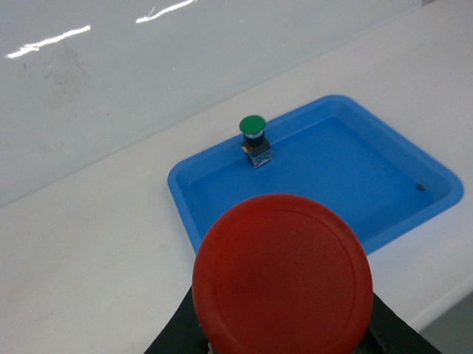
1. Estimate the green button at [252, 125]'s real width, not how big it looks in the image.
3.7 cm
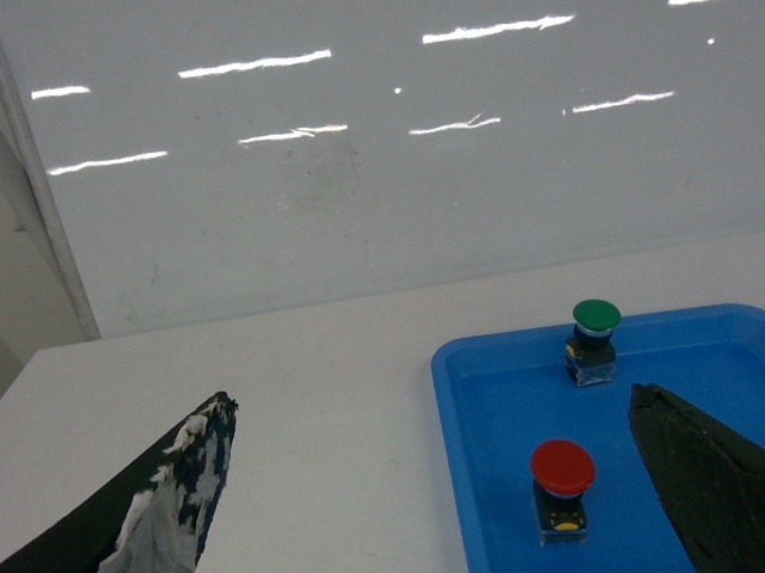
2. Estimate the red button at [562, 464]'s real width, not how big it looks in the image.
3.7 cm
